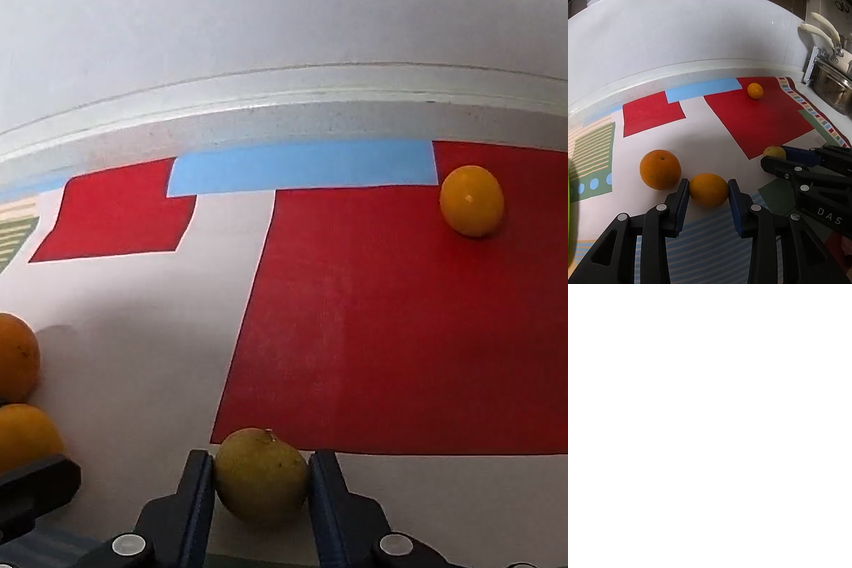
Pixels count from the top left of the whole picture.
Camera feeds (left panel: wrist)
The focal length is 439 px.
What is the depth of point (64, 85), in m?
0.250
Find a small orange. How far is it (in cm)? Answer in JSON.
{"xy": [472, 203], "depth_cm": 17.2}
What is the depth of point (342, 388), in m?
0.149
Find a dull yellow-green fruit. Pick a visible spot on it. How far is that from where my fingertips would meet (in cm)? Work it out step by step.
Where the fingertips would meet: at (264, 464), depth ≈ 12.9 cm
Dull yellow-green fruit: at (263, 478), depth ≈ 10.7 cm
Forward = object depth − fingertip depth = 10.7 − 12.9 = -2.2 cm
Right of the fingertips ≈ 0.0 cm
Down from the fingertips ≈ -0.3 cm
Distance = √(forward² + right² + down²) = √((-2.2)² + 0.0² + (-0.3)²) = 2.2 cm
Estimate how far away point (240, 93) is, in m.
0.240
